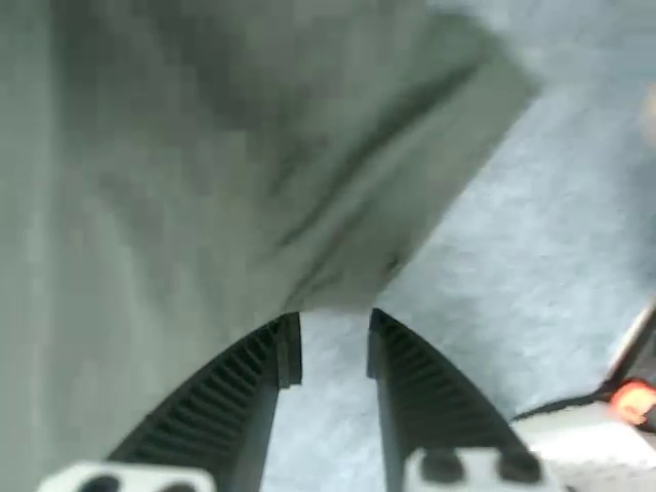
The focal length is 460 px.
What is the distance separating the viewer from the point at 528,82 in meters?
0.175

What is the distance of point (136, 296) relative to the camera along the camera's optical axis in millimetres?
211

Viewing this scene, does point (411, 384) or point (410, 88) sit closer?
point (411, 384)

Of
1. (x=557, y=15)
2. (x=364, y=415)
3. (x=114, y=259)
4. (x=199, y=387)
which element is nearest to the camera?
(x=199, y=387)

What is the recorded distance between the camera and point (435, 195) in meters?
0.195

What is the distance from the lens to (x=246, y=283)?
0.196 meters

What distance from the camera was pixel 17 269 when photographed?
210 millimetres

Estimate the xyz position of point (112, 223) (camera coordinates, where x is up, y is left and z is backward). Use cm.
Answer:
(1.0, 9.3, -20.1)

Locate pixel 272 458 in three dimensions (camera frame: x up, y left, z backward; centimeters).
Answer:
(-11.6, 3.0, -25.4)

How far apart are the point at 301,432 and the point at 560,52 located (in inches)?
8.25

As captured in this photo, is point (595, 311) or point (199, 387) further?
point (595, 311)

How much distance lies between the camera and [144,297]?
210mm

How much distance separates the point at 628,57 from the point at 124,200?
20.4 centimetres

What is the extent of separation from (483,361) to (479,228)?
7.0 centimetres

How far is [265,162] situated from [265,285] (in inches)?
2.02

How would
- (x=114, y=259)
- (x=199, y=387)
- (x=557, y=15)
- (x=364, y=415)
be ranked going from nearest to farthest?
1. (x=199, y=387)
2. (x=557, y=15)
3. (x=114, y=259)
4. (x=364, y=415)

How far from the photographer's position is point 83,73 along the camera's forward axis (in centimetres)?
17.6

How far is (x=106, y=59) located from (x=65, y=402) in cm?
15.8

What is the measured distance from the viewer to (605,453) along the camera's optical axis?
0.705ft

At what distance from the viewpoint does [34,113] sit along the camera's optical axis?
0.182 m

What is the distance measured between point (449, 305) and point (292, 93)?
0.384ft

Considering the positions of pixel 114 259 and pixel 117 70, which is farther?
pixel 114 259

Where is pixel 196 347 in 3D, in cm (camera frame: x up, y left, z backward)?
(-4.5, 5.8, -20.7)
